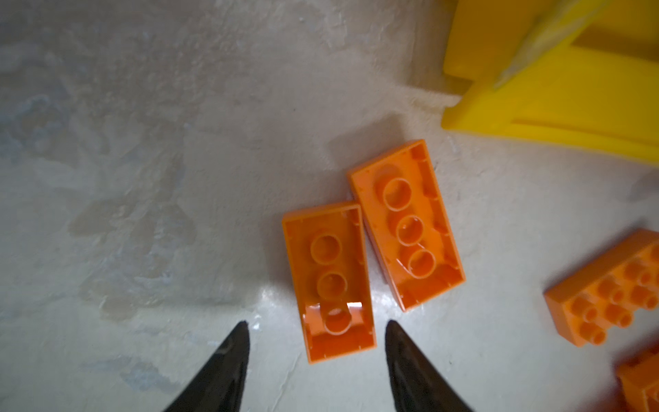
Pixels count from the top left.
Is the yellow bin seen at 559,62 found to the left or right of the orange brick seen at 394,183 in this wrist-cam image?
Right
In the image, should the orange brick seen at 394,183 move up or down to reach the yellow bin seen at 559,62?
Up
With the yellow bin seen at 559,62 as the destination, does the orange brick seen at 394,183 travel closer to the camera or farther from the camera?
Closer
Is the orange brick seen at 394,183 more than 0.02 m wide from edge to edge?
Yes
